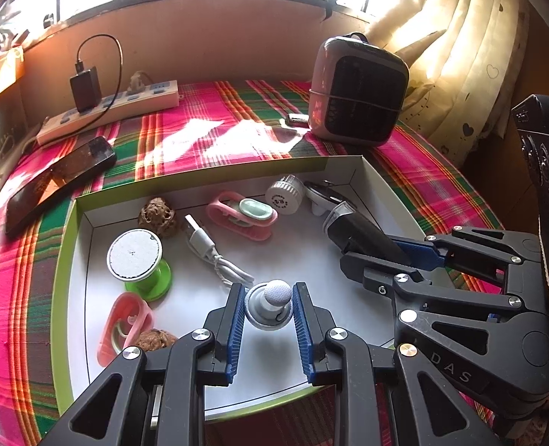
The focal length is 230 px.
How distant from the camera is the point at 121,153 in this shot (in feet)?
0.687

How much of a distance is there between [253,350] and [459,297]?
0.355 feet

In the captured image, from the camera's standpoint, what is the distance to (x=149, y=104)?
10.64 inches

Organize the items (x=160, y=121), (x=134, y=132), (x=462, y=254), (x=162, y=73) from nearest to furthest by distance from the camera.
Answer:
(x=462, y=254)
(x=134, y=132)
(x=160, y=121)
(x=162, y=73)

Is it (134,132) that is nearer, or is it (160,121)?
(134,132)

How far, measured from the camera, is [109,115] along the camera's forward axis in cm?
24.9

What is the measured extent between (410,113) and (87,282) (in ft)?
2.645

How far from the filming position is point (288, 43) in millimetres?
389

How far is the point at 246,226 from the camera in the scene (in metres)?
0.162

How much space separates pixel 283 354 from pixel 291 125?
10.39 inches

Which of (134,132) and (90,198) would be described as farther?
(134,132)

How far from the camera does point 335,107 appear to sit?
22.7 cm

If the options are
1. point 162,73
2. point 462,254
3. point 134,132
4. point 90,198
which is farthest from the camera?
point 162,73

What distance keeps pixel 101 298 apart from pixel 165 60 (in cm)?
45.0

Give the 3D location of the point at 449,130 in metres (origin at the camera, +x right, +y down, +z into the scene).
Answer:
(0.584, -0.315, 0.567)

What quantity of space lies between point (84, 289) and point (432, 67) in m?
0.744

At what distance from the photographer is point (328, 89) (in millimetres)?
213

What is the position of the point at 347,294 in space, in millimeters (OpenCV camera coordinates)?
(49, 48, 145)

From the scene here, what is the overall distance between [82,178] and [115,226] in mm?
88

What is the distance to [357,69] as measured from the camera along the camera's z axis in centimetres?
19.4

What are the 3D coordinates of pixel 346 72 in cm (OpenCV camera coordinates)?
(7.6, -15.7, 19.7)

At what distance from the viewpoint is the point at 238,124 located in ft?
0.881

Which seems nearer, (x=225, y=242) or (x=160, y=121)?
(x=225, y=242)
